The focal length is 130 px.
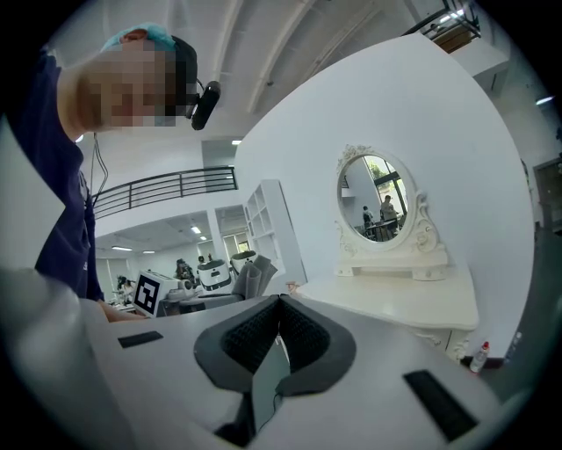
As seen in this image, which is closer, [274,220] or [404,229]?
[404,229]

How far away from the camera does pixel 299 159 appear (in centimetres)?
120.6

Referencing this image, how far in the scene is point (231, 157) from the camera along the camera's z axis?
3881mm

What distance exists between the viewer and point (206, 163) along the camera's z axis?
353.0cm

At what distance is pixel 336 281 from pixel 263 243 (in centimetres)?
137.8

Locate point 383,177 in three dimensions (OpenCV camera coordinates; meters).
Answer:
(0.598, -0.292, 0.646)

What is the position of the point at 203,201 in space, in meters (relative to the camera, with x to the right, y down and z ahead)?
(-1.980, -0.654, 3.062)

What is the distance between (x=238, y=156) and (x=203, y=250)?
11.036 ft

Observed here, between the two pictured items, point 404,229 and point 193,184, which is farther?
point 193,184

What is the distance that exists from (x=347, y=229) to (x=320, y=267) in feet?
1.76

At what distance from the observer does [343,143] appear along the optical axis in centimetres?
78.0

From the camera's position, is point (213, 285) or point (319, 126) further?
point (213, 285)

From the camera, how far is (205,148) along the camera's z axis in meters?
3.60

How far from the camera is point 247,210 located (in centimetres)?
225.0

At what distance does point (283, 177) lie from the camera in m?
1.53

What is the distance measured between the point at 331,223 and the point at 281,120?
131.2cm

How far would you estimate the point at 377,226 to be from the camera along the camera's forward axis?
0.75 meters
